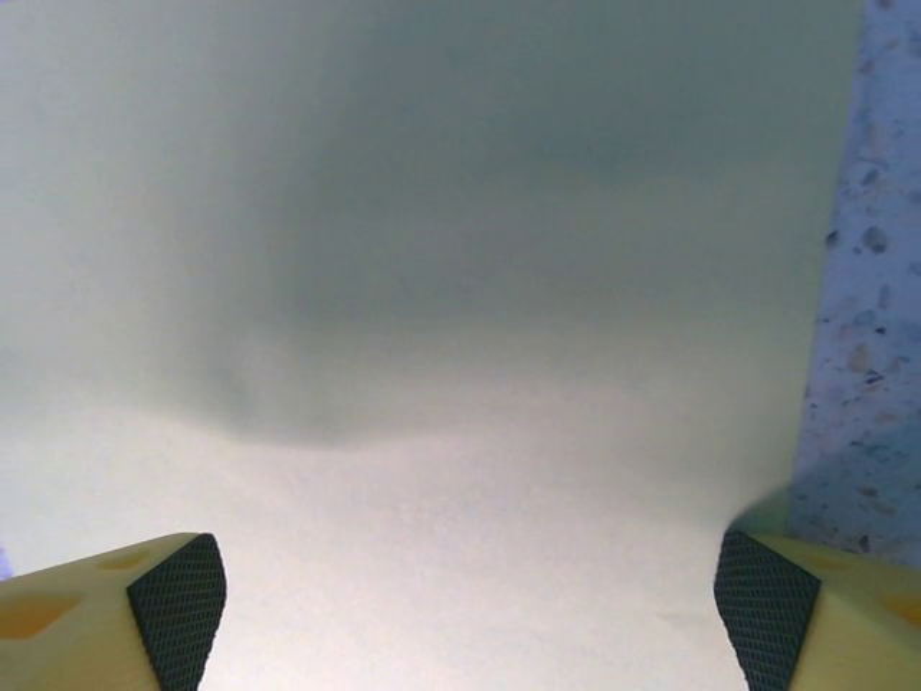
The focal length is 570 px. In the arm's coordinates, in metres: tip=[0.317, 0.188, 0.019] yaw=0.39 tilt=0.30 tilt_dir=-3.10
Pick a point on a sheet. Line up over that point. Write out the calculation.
Sheet: pixel (433, 362)
Going straight down, the gripper lands at: (487, 519)
Offset right in the picture: about -0.009 m
Offset up in the picture: about 0.031 m
Picture right, in the arm's axes = (cos(yaw), sin(yaw)) = (cos(0.39), sin(0.39)) = (0.925, 0.380)
Picture up, in the arm's axes = (-sin(yaw), cos(yaw)) = (-0.380, 0.925)
Move = offset right * picture right + offset up * picture up = -0.009 * (0.925, 0.380) + 0.031 * (-0.380, 0.925) = (-0.020, 0.025) m
Target = tip + move = (0.317, 0.188) + (-0.020, 0.025) = (0.297, 0.213) m
Length of the move = sqrt((-0.020)^2 + 0.025^2) = 0.032 m
Already lined up (within 0.02 m)? 0.032 >= 0.02, so no
